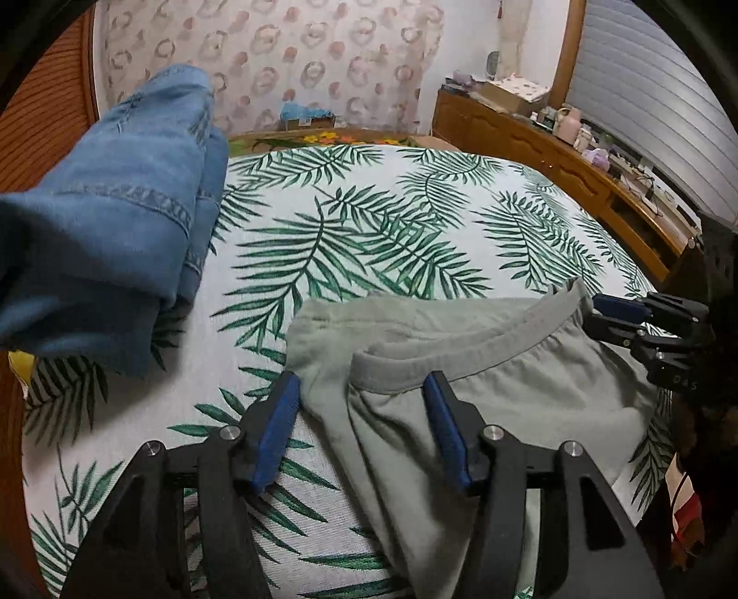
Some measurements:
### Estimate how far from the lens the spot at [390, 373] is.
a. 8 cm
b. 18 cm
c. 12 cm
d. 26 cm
c.

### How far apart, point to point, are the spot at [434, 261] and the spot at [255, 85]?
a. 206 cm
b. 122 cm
a.

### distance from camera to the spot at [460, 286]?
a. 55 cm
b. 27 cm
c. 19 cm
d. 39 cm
c.

